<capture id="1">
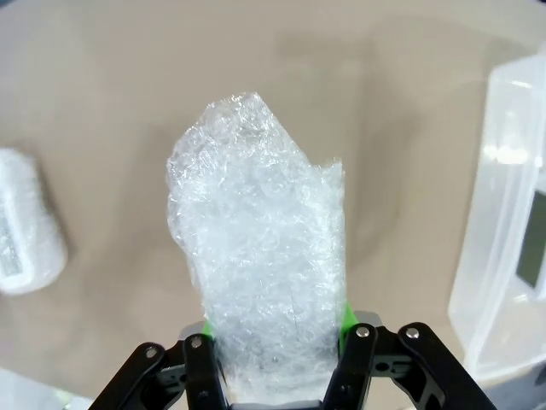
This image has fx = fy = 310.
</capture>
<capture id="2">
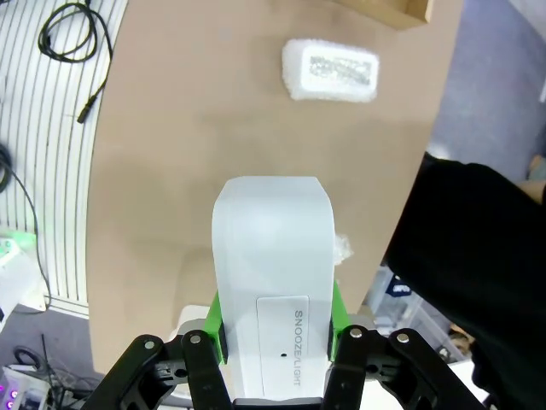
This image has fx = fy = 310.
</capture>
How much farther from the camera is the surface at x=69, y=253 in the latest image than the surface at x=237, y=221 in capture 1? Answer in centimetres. 54.3 cm
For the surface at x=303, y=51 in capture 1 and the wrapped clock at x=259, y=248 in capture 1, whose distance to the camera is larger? The surface at x=303, y=51 in capture 1
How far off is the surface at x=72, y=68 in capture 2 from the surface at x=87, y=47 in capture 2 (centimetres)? 5.3 cm
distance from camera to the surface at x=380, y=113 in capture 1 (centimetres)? 24.8 cm
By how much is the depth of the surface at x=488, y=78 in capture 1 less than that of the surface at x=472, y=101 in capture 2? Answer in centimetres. 135.2 cm
